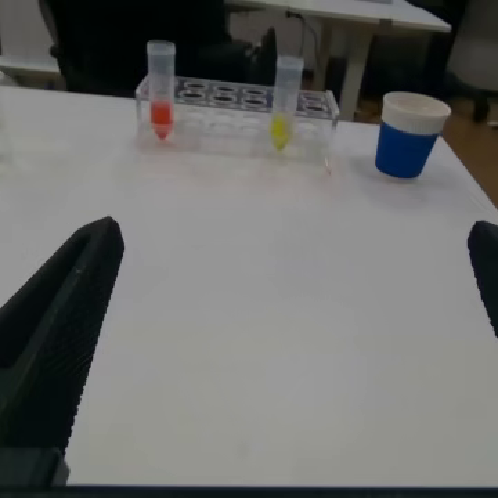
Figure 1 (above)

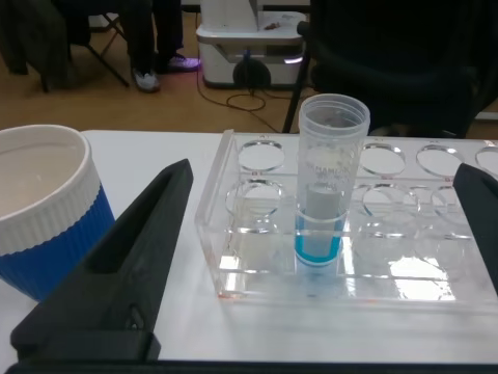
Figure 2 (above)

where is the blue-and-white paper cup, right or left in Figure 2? left
